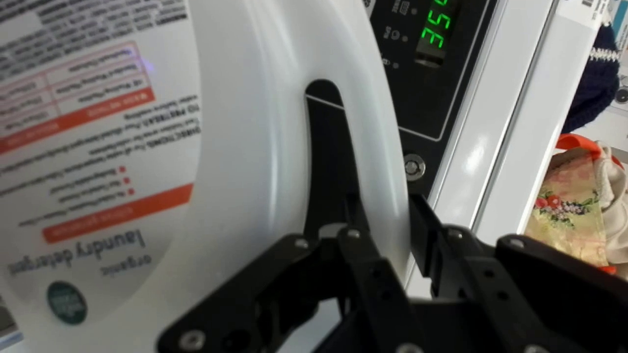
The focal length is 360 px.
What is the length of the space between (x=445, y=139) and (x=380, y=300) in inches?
6.79

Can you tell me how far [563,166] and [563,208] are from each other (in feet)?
0.197

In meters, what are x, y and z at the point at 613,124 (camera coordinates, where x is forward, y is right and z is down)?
(0.955, 0.786, -0.140)

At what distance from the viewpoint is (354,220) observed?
0.466ft

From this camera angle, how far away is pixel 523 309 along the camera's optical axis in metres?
0.083

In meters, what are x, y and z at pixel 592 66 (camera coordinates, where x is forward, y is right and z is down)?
(0.427, 0.327, -0.131)

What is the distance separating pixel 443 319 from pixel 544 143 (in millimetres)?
203

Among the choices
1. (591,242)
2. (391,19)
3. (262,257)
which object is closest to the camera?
(262,257)

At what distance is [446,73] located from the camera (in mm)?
233

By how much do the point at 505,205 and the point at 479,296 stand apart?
17.7 centimetres

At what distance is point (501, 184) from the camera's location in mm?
241

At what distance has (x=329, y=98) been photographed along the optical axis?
0.730 ft

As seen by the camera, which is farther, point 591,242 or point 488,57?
point 591,242

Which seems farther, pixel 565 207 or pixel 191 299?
pixel 565 207

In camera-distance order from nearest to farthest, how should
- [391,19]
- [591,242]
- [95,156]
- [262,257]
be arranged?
[262,257]
[95,156]
[391,19]
[591,242]

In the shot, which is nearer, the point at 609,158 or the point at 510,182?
the point at 510,182

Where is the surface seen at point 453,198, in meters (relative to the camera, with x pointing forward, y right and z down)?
(0.239, 0.091, 0.014)

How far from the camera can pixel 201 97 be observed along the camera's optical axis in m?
0.157

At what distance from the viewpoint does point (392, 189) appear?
15.7cm

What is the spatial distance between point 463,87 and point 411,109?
0.036 meters

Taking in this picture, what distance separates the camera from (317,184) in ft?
0.754

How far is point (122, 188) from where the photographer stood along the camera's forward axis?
154 millimetres

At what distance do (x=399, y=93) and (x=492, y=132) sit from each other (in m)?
0.067
